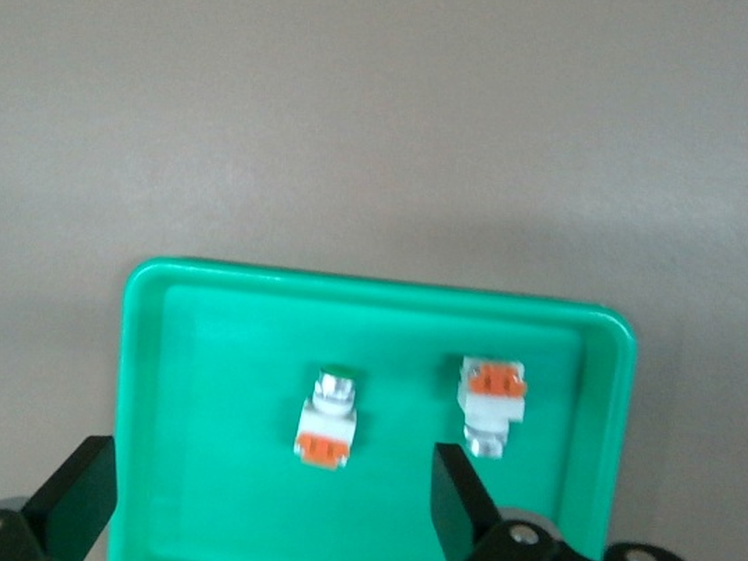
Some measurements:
required lateral move for the buttons at pixel 328,420:
right
required lateral move for the green tray at pixel 207,347:
left
the green tray at pixel 207,347 offset from the gripper tips along pointing direction (cm):
22.3
end effector to the buttons at pixel 328,420 axial (cm):
18.6
